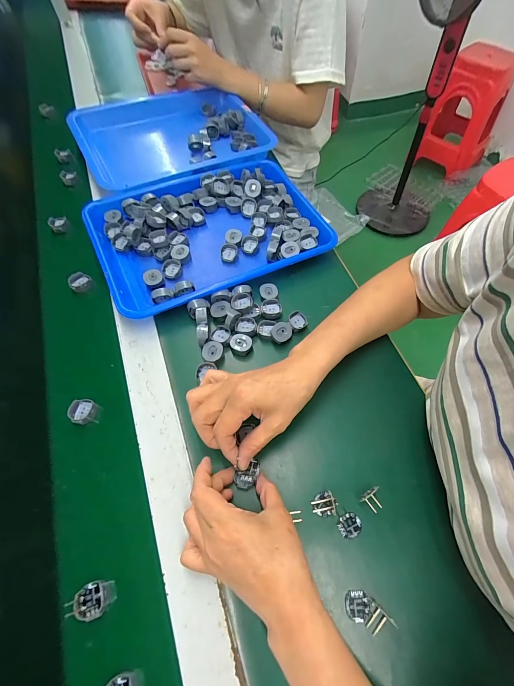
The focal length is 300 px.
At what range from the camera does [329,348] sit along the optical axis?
316 mm

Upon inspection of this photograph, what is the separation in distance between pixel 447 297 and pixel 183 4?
0.966m

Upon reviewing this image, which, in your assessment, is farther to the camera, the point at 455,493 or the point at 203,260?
the point at 203,260

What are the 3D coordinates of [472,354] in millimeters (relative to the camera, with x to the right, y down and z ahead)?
(202, 13, 257)

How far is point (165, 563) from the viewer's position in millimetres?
284

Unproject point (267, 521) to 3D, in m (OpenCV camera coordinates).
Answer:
(0.011, 0.158, 0.249)

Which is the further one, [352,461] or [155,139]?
[155,139]

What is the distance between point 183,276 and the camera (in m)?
0.469

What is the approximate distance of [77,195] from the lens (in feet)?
2.015

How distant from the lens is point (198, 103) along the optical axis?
0.708 m

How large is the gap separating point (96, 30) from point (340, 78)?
29.87 inches

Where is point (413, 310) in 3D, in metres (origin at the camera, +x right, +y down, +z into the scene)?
(0.208, -0.038, 0.380)

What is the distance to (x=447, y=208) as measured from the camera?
5.155ft

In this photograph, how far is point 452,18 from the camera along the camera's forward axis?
101.7cm

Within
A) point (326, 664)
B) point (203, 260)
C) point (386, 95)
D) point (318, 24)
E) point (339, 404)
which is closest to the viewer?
point (326, 664)

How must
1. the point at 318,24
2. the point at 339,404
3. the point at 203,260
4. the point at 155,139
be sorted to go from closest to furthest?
the point at 339,404 < the point at 203,260 < the point at 318,24 < the point at 155,139

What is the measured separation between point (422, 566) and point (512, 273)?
11.12 inches

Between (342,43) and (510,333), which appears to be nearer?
(510,333)

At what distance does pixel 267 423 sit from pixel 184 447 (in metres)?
0.113

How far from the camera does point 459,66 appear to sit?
5.013ft

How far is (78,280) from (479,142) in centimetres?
214.8

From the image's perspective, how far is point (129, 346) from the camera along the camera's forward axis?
41.8 cm

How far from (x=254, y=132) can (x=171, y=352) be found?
1.621 feet
